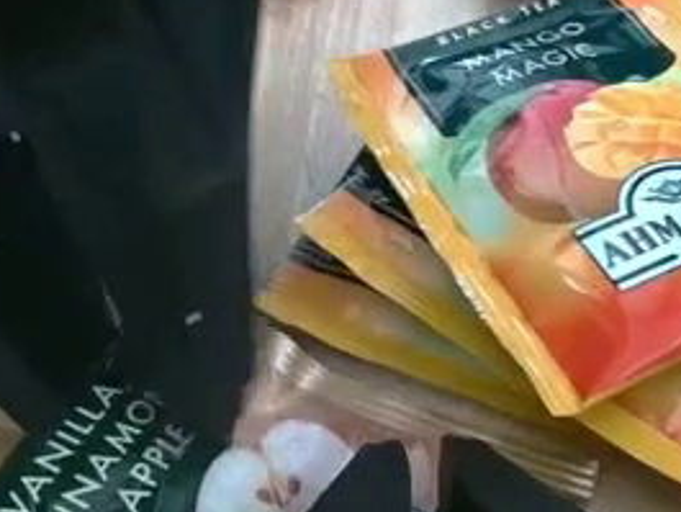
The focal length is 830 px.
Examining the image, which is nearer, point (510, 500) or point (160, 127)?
point (510, 500)

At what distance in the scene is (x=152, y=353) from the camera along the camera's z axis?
0.11m

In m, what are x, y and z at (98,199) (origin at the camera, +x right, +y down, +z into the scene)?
(-0.031, -0.007, 0.107)

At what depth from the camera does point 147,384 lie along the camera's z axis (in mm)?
113

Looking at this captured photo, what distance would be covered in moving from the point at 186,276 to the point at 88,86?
27 mm

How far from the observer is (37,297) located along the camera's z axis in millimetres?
117

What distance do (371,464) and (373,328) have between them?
1.12 inches

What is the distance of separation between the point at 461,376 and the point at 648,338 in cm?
2.5

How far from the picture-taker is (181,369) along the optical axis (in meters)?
0.11

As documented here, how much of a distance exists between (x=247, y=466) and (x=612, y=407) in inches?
1.86

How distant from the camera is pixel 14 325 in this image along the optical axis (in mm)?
114

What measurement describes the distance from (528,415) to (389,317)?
0.079 ft

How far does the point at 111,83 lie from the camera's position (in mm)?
100

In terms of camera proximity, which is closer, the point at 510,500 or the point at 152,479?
the point at 510,500

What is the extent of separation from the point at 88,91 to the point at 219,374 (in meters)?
0.04

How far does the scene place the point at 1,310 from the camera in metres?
0.11

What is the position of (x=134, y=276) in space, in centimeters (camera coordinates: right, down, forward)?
(-2.7, 0.3, 11.1)

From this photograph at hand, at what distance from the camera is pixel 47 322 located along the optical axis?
117 millimetres

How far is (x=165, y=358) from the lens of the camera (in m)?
0.11

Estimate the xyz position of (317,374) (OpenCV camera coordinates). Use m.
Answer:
(-0.003, 0.017, 0.116)
